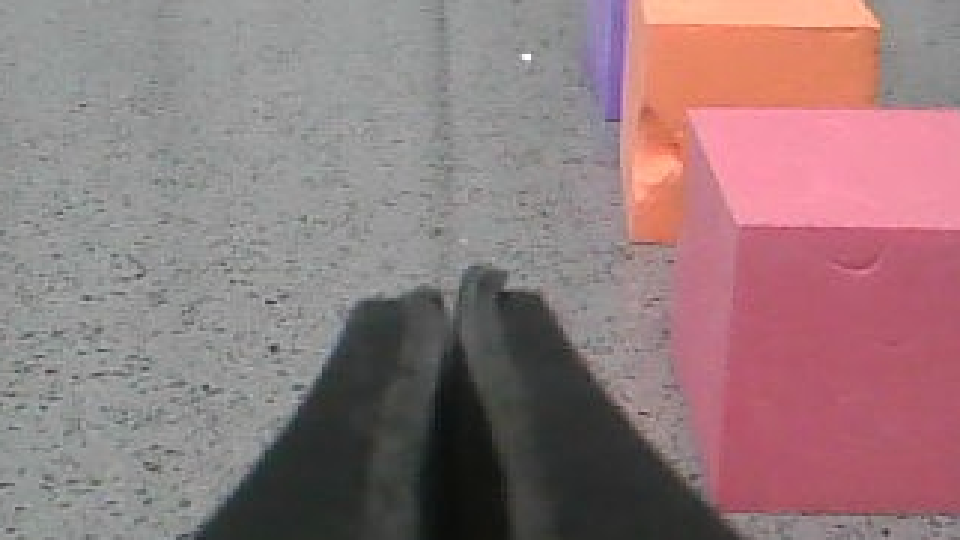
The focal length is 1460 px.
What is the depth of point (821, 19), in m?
0.370
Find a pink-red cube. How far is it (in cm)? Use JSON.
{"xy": [872, 267], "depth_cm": 26.2}
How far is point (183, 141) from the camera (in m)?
0.456
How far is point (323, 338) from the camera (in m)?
0.339
